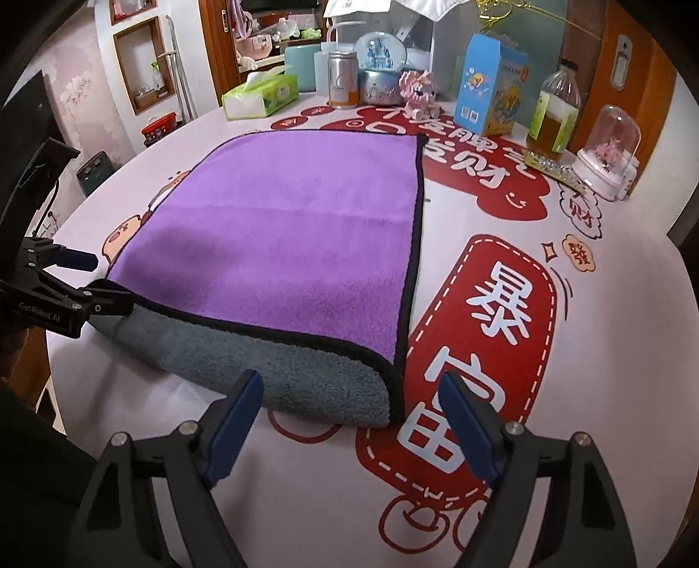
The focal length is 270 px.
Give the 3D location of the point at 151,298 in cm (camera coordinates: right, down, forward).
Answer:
(-16.3, -0.2, 17.4)

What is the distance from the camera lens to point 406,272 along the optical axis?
0.184 metres

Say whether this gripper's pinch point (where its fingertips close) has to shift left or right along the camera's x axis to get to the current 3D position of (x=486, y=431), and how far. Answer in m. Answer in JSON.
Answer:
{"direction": "right", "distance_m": 0.042}

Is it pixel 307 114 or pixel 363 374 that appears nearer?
pixel 363 374

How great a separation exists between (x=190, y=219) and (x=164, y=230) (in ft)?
0.107

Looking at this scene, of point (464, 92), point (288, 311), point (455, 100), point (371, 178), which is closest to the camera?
point (288, 311)

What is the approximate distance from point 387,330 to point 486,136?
39.9 cm

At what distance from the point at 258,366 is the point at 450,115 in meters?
0.509

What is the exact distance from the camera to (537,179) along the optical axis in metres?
0.276

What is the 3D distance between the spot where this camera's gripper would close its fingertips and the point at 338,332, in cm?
3.6

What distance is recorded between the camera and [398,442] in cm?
13.1

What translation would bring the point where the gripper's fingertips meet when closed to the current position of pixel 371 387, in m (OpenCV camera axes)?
(0.009, 0.008, 0.002)

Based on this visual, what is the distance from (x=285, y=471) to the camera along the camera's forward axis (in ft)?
0.401

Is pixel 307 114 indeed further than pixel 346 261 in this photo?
Yes

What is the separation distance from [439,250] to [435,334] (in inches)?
2.91

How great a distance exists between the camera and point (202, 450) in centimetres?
6.1

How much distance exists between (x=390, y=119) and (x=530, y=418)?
0.429m

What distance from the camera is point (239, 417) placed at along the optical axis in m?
0.085

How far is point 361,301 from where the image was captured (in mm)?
172

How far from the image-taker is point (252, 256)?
0.194 meters

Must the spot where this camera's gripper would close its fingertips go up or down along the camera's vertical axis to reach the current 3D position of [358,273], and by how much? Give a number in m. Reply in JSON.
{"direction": "up", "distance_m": 0.055}

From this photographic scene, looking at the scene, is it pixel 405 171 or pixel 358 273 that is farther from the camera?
pixel 405 171

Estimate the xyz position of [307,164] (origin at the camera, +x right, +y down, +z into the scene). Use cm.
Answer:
(-4.7, -14.9, 26.3)

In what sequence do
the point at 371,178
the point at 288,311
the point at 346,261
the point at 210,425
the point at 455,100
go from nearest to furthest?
the point at 210,425
the point at 288,311
the point at 346,261
the point at 371,178
the point at 455,100

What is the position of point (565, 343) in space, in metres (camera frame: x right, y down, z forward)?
(0.166, 0.033, 0.155)

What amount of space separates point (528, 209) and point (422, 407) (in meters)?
0.246

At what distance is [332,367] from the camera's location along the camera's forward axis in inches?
5.45
